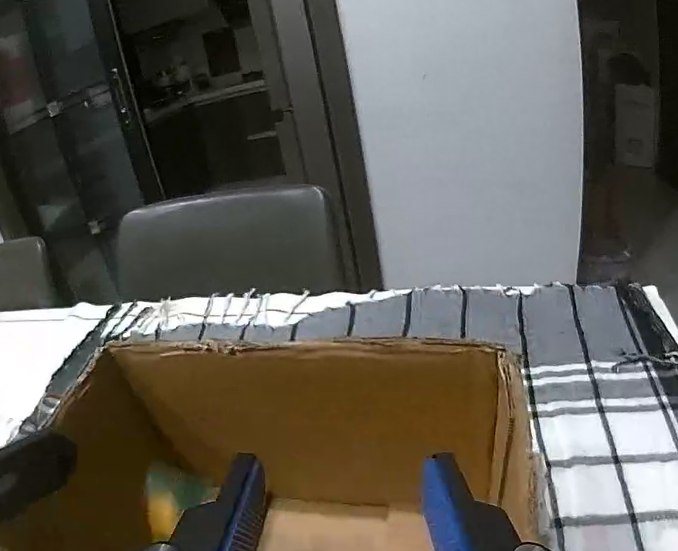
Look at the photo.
Camera distance of the checked cloth @ x=631, y=424, in cm?

roughly 31.9 centimeters

For this image, determine the depth of the spot at x=546, y=255. Measure in cm.

roughly 130.6 centimeters

how far the spot at x=333, y=427 from the checked cloth @ x=631, y=424
Measure in cm.

roughly 25.0 centimeters

